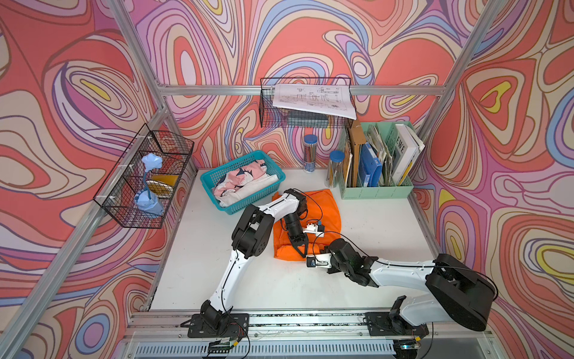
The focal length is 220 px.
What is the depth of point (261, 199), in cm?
107.2
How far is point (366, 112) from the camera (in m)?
1.02
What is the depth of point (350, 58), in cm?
85.4
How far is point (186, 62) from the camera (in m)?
0.84
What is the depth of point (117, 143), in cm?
71.4
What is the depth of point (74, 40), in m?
0.57
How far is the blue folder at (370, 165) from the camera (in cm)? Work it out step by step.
Edges: (370, 143), (370, 187)
Actual size ≈ 20.3 cm
Apparent size = 187 - 143 = 44 px
Depth = focal length * actual size / apparent size = 220 * 20.3 / 44 = 101.5 cm
